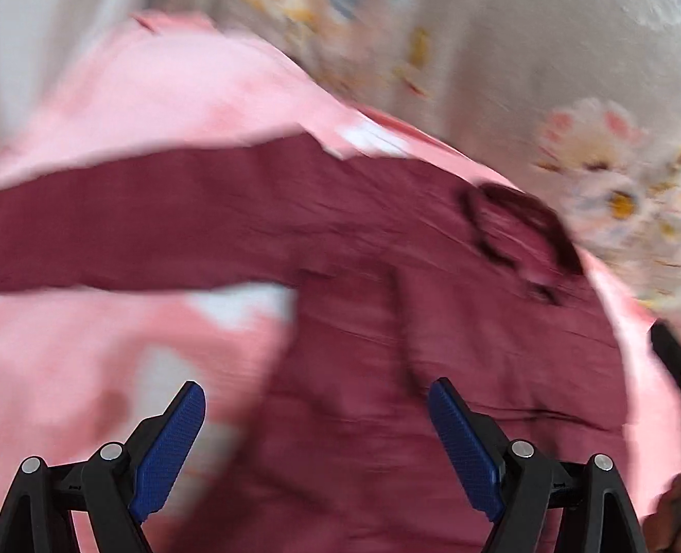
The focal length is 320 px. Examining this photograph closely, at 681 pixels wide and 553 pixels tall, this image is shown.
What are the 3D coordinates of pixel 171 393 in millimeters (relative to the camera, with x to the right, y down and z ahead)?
(-100, 69, 160)

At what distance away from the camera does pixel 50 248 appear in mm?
167

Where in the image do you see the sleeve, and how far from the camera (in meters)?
(109, 223), 0.202 meters

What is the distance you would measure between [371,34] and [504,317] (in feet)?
1.45

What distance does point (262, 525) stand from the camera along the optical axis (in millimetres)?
121

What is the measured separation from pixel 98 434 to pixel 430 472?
0.671 feet

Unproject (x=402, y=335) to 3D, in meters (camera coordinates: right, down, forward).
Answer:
(0.049, 0.045, 0.241)

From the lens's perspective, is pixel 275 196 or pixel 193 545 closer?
pixel 193 545

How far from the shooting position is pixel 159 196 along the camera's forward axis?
9.17 inches

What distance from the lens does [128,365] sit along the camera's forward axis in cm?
15.8

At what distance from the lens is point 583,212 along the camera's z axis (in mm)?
496

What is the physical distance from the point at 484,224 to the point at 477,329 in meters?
0.15

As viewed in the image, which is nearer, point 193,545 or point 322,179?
point 193,545

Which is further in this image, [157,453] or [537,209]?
[537,209]

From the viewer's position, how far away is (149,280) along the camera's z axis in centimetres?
19.4

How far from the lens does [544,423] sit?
22.8 centimetres

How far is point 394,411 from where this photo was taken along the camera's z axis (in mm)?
196

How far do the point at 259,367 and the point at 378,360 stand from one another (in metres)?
0.08
